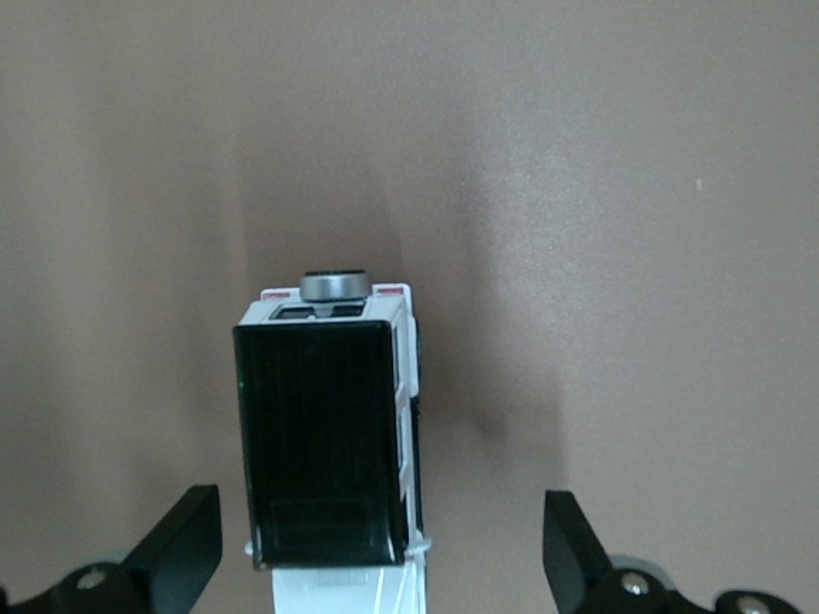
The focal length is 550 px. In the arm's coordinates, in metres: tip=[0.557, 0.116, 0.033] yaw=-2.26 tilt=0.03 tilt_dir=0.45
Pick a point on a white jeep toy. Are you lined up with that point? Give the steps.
White jeep toy: pixel (331, 458)
Spot straight below the gripper: (387, 503)
Offset right in the image ≈ -0.012 m
Offset up in the image ≈ 0.024 m
Image right, in the arm's axes = (cos(yaw), sin(yaw)) = (cos(-2.26), sin(-2.26)) = (-0.636, -0.772)
Image up, in the arm's axes = (-sin(yaw), cos(yaw)) = (0.772, -0.636)
Move = offset right × image right + offset up × image up = -0.012 × (-0.636, -0.772) + 0.024 × (0.772, -0.636) = (0.026, -0.006) m
Target = tip + move = (0.557, 0.116) + (0.026, -0.006) = (0.583, 0.110) m
Distance to move = √(0.026² + (-0.006)²) = 0.027 m
Lined up (within 0.02 m)? 0.027 ≥ 0.02, so no
